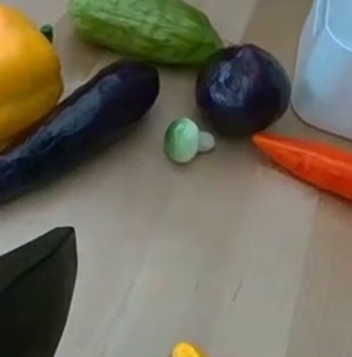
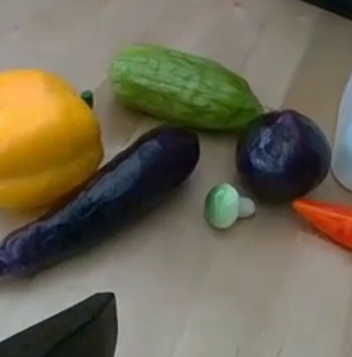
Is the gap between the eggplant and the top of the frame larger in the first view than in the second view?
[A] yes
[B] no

B

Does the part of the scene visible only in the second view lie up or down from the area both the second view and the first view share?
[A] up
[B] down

A

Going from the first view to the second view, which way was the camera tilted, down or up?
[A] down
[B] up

B

